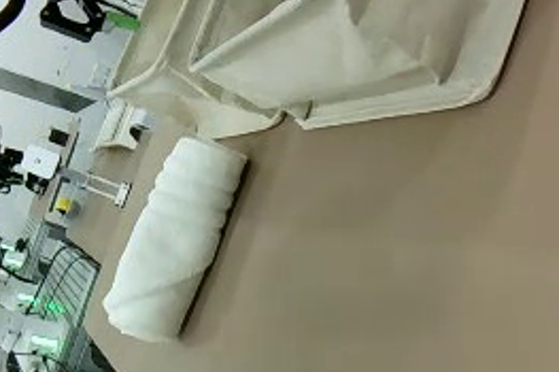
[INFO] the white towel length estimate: 21cm
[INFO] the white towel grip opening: 8cm
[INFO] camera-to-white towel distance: 75cm
